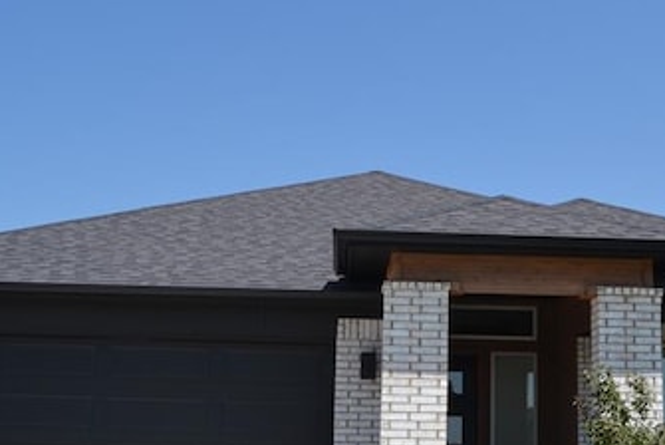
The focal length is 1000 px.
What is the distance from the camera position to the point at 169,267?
12.2 meters

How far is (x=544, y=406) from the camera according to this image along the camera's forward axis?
41.4 feet

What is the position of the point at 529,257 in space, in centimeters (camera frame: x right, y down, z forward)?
(199, 35, 1003)

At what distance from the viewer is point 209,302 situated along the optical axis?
11.7 metres

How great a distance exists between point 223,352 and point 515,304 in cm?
387

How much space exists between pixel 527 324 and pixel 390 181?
4.47 m

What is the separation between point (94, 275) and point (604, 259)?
19.2ft

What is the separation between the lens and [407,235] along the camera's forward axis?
9.70 meters

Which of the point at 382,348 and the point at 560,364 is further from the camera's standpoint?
the point at 560,364

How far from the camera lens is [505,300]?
12.9m

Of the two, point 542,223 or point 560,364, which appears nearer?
point 542,223

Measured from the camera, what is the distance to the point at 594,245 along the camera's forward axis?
31.6 ft

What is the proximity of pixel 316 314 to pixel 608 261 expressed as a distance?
343 cm

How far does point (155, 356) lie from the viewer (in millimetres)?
11843

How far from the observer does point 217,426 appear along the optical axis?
11607 mm

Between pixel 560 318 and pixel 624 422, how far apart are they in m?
3.58

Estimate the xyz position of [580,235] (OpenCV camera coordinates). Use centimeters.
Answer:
(244, 13, 968)

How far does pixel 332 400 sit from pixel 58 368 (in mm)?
3258

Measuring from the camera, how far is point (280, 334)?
38.1 ft

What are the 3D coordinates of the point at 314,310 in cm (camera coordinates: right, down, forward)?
(-20, 102, 1156)
